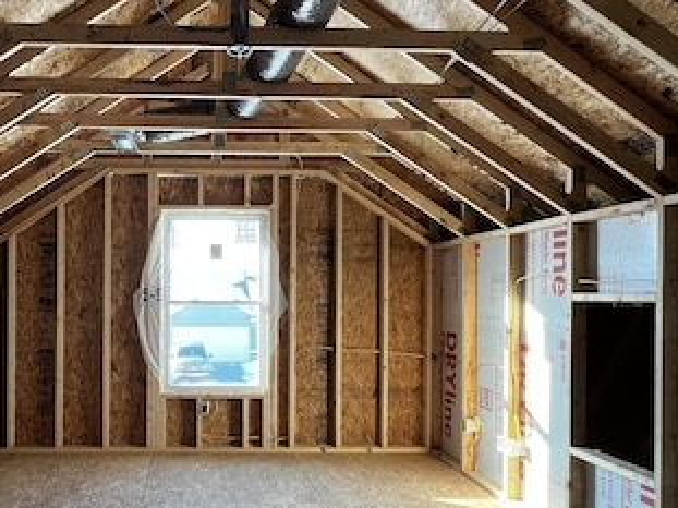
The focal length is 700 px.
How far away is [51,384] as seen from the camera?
655 centimetres

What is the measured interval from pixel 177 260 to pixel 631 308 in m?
3.93

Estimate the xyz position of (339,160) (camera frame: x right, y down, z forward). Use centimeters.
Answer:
(-5, -93, 723)

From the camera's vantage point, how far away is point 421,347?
7.38 meters

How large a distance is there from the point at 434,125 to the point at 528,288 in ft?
4.90

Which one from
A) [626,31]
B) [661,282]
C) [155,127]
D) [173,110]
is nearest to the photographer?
[626,31]

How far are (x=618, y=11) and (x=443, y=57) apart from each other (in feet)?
4.67

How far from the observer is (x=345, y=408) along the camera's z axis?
716cm

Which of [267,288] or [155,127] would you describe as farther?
[267,288]

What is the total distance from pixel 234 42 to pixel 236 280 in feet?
12.8

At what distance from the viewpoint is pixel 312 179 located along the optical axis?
23.7 ft

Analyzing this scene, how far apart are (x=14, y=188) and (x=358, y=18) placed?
3275 millimetres

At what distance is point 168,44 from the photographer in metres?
3.26

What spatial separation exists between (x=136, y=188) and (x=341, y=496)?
3554 millimetres

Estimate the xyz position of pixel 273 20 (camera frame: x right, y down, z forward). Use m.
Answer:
(-0.34, -1.14, 3.49)

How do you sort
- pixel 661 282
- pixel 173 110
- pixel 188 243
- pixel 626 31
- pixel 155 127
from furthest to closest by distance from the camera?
pixel 188 243, pixel 173 110, pixel 155 127, pixel 661 282, pixel 626 31

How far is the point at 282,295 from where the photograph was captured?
7024mm

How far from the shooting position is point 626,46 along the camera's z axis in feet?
11.7

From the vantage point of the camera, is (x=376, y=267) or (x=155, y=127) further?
(x=376, y=267)

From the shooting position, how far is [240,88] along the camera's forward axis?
4.16 meters

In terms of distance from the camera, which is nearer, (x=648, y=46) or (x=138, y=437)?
(x=648, y=46)

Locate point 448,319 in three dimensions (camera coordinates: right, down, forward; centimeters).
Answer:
(100, 65, 708)

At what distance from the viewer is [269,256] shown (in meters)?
7.02
